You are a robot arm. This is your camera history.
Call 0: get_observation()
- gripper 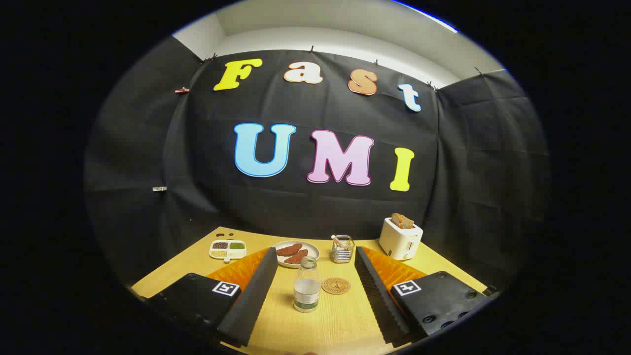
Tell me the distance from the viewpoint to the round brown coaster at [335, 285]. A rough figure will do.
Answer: about 43 cm
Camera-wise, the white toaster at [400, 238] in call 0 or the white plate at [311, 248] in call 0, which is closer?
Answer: the white toaster
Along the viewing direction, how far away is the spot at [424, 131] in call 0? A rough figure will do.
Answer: about 101 cm
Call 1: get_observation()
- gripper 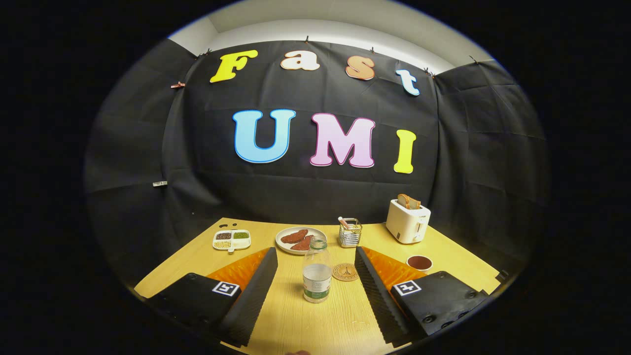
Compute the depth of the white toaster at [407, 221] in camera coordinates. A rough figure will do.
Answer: about 58 cm
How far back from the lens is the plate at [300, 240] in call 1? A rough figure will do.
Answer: about 64 cm
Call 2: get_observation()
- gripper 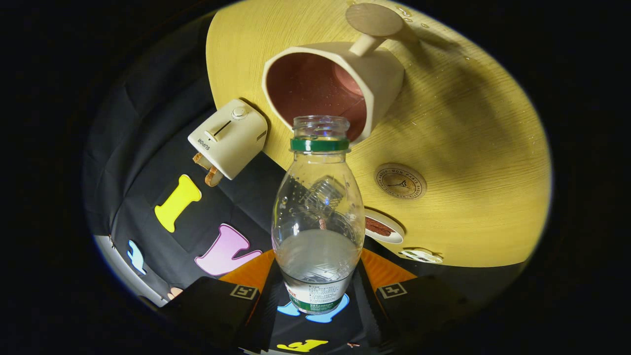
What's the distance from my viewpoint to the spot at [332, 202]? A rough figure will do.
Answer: about 8 cm
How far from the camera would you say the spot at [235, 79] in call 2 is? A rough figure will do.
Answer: about 25 cm
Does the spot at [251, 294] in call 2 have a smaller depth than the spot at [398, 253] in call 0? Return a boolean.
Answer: true
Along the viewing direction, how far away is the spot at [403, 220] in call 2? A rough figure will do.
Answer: about 40 cm
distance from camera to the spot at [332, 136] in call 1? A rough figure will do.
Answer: about 82 cm
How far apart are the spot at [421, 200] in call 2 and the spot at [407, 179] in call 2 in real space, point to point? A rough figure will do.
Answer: about 8 cm
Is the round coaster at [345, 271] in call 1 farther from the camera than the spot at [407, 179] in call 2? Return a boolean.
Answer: true
